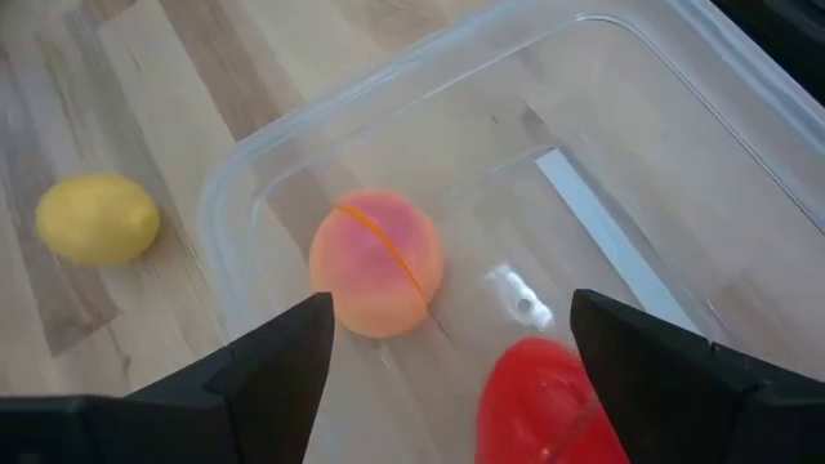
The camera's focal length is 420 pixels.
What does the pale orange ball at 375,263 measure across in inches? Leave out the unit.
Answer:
1.9
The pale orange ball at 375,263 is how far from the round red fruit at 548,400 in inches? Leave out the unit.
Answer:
2.7
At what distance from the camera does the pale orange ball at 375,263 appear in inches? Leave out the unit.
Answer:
5.6
